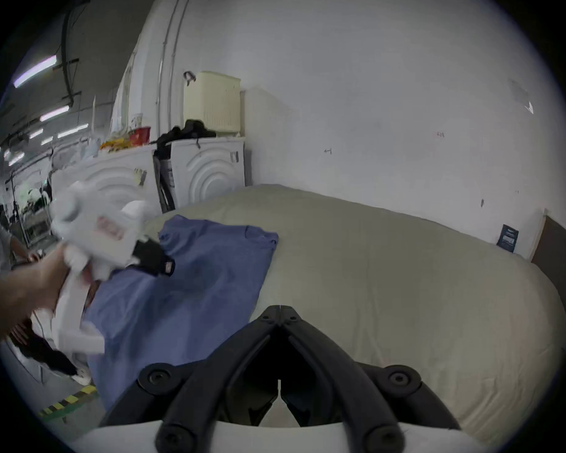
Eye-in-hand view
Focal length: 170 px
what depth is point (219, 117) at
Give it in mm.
1000
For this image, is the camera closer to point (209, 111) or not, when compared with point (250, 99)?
Yes.
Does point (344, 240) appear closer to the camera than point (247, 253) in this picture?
No.
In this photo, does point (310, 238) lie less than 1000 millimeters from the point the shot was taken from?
Yes.
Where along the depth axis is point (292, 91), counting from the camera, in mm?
949
